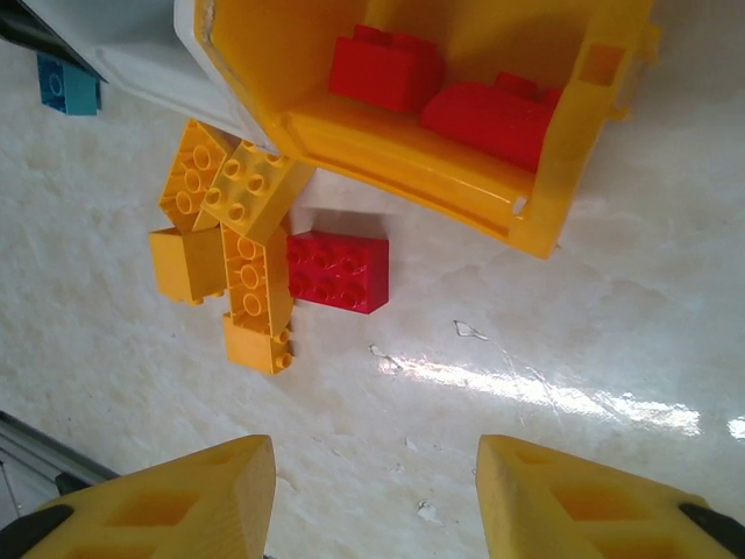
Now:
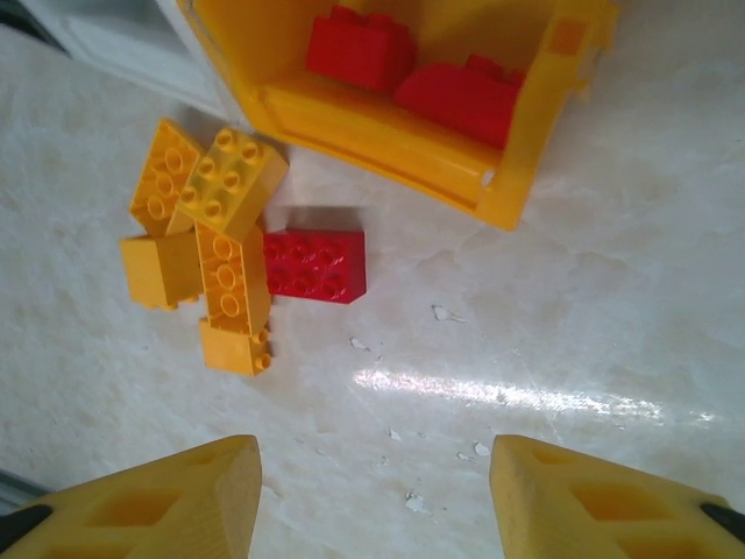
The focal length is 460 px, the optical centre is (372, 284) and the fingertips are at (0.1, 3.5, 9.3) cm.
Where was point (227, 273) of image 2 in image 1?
[250, 272]
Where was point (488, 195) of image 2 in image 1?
[520, 222]
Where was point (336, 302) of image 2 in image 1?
[356, 311]
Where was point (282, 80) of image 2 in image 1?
[305, 104]
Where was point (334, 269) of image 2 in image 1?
[355, 278]
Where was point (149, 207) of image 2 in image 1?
[177, 202]
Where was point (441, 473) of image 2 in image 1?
[455, 486]
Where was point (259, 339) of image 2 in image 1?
[279, 339]
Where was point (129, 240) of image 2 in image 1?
[158, 233]
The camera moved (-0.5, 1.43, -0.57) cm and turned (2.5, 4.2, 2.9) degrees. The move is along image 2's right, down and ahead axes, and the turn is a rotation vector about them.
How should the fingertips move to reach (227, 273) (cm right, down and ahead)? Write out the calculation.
In image 1: (250, 272)
Lens distortion: small
Corrected for the turn = (250, 272) rotated by (-2.5, -4.2, -2.9) degrees = (213, 299)
Parallax in y = 299 - 273 = 26 px
Pixels from centre = 299 - 284 = 15 px
Depth = (focal length × move down - pixels from centre × move ahead) / parallax = (460 × 1.43 - 15 × (-0.57)) / 26 = (657.8 - (-8.55)) / 26 = 666.35 / 26 = 25.6 cm
Right of the camera = (x - centre x) × depth / focal length = (227 - 372) × 25.6 / 460 = -8.1 cm
Down from the camera = (y - centre y) × depth / focal length = (273 - 284) × 25.6 / 460 = -0.6 cm
From the fingertips = (right, down, depth) - fingertips = (-8.1, -0.6, 25.6) - (0.1, 3.5, 9.3) = (-8.2, -4.1, 16.3) cm
If I closed now, would that point be between the fingertips? no
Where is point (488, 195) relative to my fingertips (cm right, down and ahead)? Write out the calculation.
In image 1: (520, 222)
Lens distortion: small
Corrected for the turn = (520, 222) rotated by (-2.5, -4.2, -2.9) degrees = (480, 237)
Parallax in y = 237 - 195 = 42 px
Pixels from centre = 237 - 284 = -47 px
Depth = (focal length × move down - pixels from centre × move ahead) / parallax = (460 × 1.43 - (-47) × (-0.57)) / 42 = (657.8 - 26.79) / 42 = 631.01 / 42 = 15.0 cm
Right of the camera = (x - centre x) × depth / focal length = (488 - 372) × 15.0 / 460 = 3.8 cm
Down from the camera = (y - centre y) × depth / focal length = (195 - 284) × 15.0 / 460 = -2.9 cm
From the fingertips = (right, down, depth) - fingertips = (3.8, -2.9, 15.0) - (0.1, 3.5, 9.3) = (3.7, -6.4, 5.7) cm
If I closed now, would that point be between the fingertips? no
